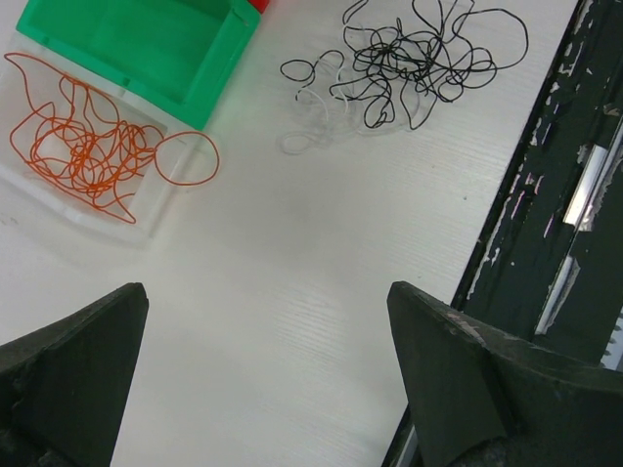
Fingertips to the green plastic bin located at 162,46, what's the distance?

367 mm

